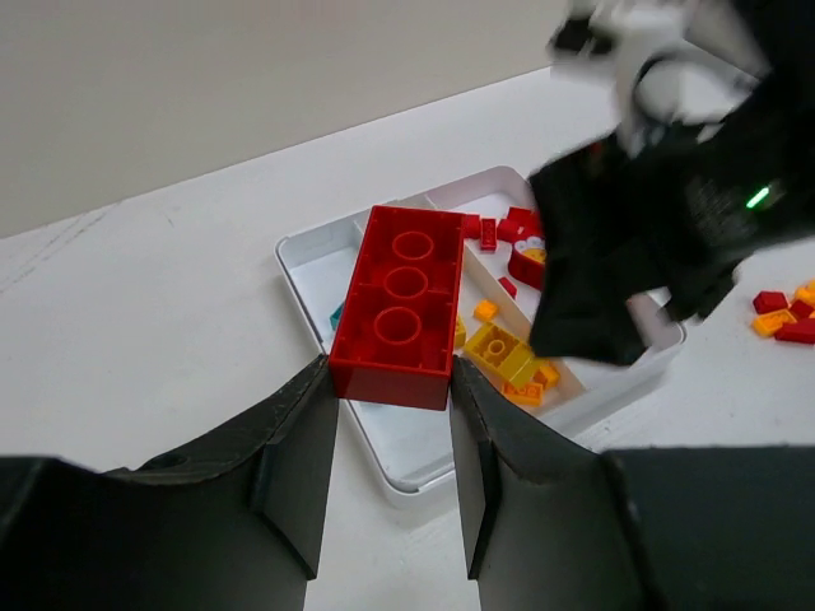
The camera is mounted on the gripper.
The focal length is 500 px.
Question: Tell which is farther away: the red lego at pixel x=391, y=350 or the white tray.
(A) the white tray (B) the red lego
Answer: (A)

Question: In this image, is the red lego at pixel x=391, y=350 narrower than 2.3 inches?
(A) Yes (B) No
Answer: (A)

